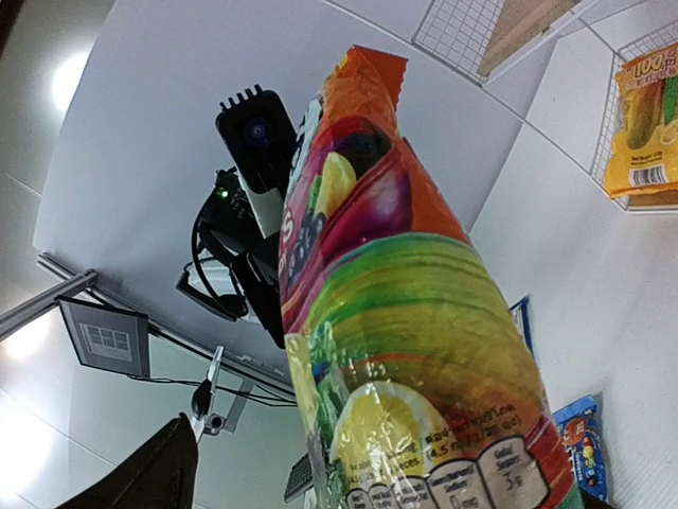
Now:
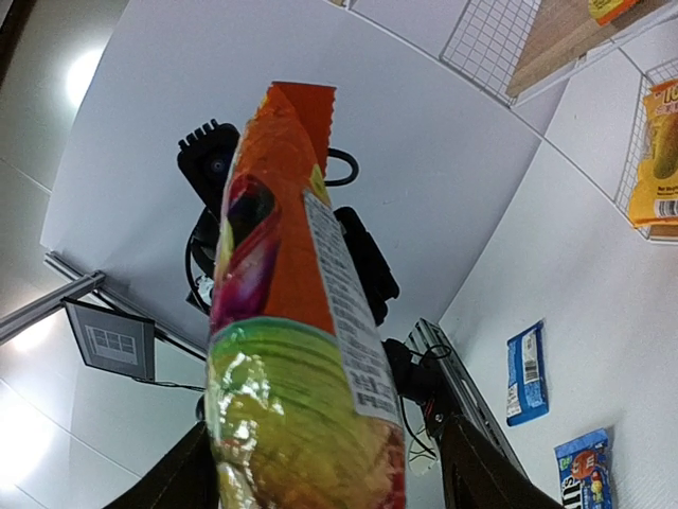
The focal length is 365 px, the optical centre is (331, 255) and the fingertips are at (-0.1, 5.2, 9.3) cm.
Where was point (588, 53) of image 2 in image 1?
[551, 27]
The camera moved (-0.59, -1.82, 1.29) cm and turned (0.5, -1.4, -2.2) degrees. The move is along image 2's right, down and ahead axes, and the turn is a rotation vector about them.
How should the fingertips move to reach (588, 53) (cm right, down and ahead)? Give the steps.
Same point in image 1: (551, 27)
Lens distortion: too large to triangulate
Depth by eye ≈ 17.0 cm
Right of the camera ≈ 16.6 cm
Down from the camera ≈ -13.0 cm
From the fingertips = (right, down, depth) − fingertips = (16.6, -13.0, 17.0) − (-0.1, 5.2, 9.3) = (16.7, -18.2, 7.7) cm
Is that point where the fingertips would close? no
